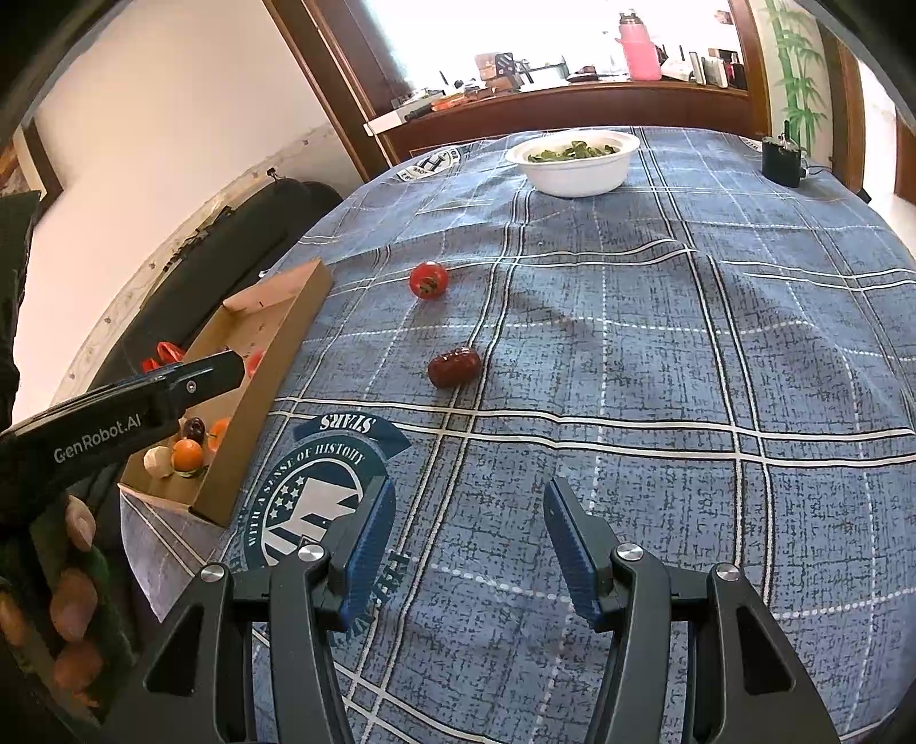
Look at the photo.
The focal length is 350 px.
[INFO] the loose tomato real width: 3 cm.
[INFO] range the loose tomato at x=428, y=280 to the red date at x=454, y=367: 10 cm.
[INFO] estimated depth of the loose tomato: 26 cm.
